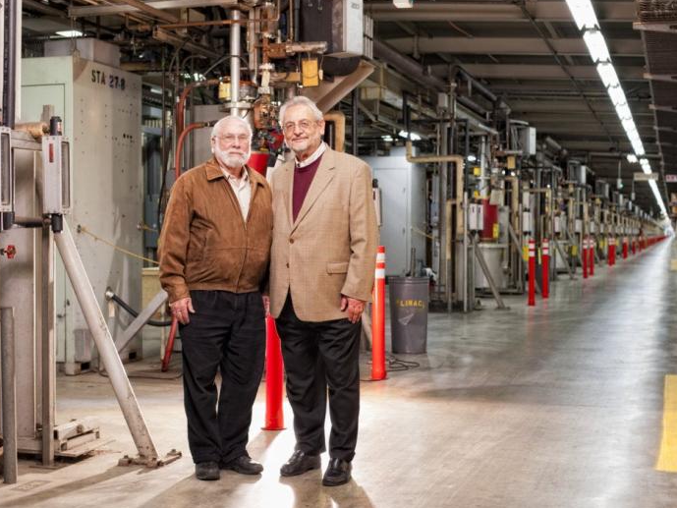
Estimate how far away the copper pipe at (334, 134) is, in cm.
894.5
